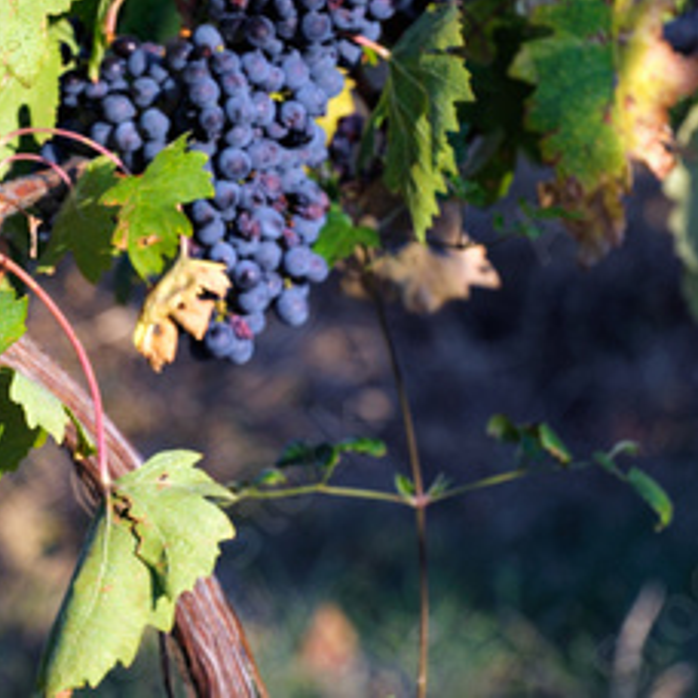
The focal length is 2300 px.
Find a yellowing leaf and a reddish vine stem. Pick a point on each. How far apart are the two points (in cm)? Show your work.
Yellowing leaf: at (179, 307), depth ≈ 89.9 cm
Reddish vine stem: at (197, 607), depth ≈ 89.7 cm
Offset across the image ≈ 11.7 cm
Depth offset = 89.9 - 89.7 = 0.2 cm
Total distance = √(offset across the image² + depth offset²) = √(11.7² + 0.2²) = 11.7 cm
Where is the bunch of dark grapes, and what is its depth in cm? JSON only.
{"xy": [252, 102], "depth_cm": 90.8}
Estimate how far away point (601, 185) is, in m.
1.075
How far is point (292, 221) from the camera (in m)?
0.950
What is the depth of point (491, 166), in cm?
113.1
